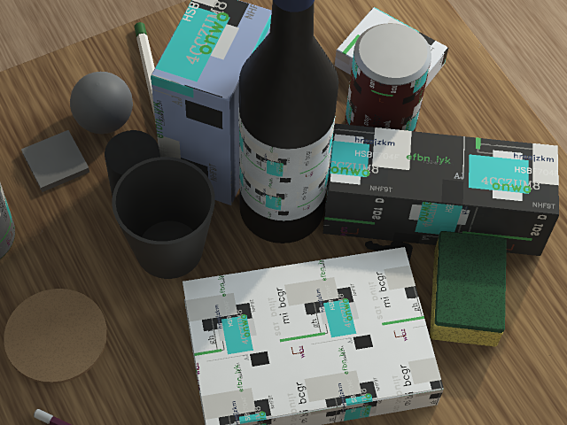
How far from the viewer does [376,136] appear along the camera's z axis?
3.289ft

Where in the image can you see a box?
[440, 188]

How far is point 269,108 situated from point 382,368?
0.231 m

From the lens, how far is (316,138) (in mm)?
901

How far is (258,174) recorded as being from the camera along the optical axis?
94.5 cm

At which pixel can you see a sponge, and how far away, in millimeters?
(469, 289), 973 millimeters

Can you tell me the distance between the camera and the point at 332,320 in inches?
37.56

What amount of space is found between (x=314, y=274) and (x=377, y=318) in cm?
6.5

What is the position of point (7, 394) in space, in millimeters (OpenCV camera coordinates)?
(-224, 148, 950)

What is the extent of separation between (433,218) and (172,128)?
0.233 meters

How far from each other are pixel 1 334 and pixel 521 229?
0.447 metres

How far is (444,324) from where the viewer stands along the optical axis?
37.68 inches

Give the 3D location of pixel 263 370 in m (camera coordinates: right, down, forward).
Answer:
(-0.016, 0.126, 0.930)

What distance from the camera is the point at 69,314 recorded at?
0.984 metres

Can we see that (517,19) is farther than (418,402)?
Yes

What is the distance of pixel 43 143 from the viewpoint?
106.6 cm

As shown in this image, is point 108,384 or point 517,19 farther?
point 517,19

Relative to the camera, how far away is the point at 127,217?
98.2cm
